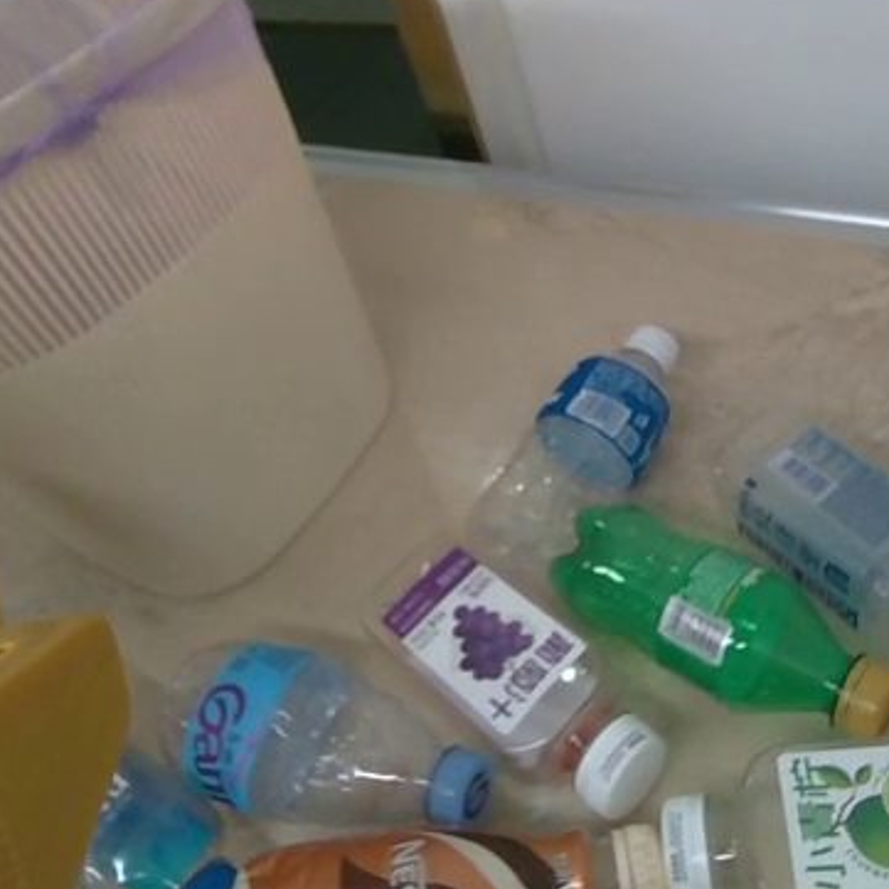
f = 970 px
[request] Reading the image from its right edge, does the blue cap at (x=459, y=781) come later than the green bottle at (x=715, y=616)?
[reply] yes
[request] Does the blue cap at (x=459, y=781) sit sideways between the green bottle at (x=715, y=616) and the image's right edge?
[reply] no
